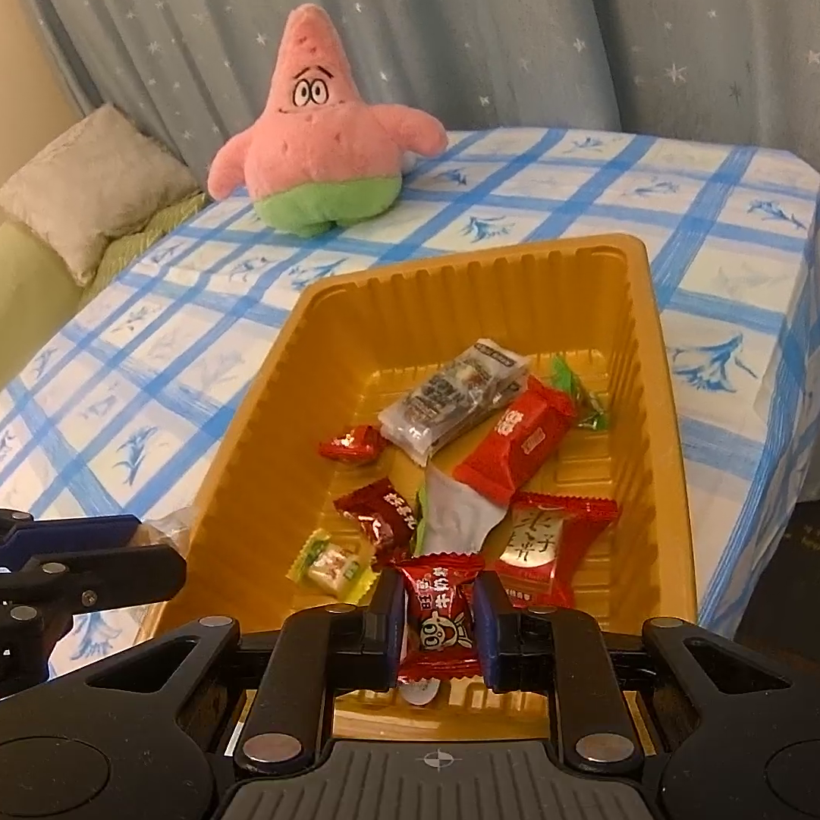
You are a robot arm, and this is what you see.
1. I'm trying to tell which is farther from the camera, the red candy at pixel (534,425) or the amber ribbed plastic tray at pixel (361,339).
amber ribbed plastic tray
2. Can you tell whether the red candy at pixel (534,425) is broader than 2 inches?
No
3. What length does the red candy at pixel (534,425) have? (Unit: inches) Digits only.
2.6
